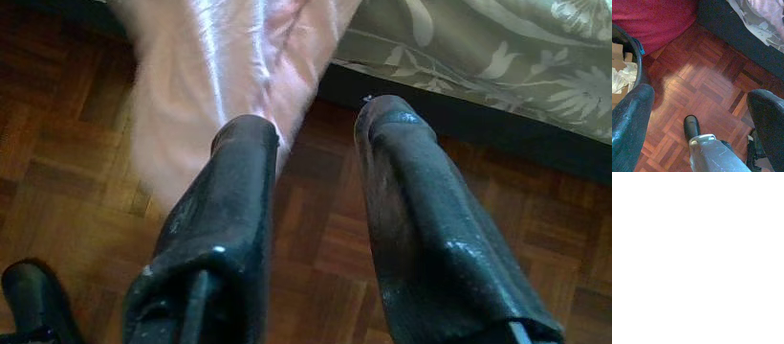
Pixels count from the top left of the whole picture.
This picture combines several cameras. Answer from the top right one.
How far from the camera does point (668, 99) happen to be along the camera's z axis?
0.665 meters

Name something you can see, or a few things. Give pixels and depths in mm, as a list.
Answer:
- wooden floor (708, 90): 693 mm

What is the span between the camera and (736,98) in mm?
706

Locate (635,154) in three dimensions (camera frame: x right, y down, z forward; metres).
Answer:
(-0.030, 0.033, 0.067)

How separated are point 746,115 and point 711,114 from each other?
168 millimetres

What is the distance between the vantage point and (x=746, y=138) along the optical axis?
26.88 inches

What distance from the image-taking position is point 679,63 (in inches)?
27.31

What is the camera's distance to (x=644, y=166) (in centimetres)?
61.2

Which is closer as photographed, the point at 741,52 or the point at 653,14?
the point at 653,14

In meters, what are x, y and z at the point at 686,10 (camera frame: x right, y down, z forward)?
(-0.048, -0.306, 0.580)

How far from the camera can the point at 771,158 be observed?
0.077m

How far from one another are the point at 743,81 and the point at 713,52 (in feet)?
0.677

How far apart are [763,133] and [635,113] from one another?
2.76 inches

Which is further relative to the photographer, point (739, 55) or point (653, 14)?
point (739, 55)

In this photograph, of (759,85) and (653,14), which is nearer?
(653,14)

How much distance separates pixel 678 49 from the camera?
70.1 cm

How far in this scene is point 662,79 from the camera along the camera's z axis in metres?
0.673
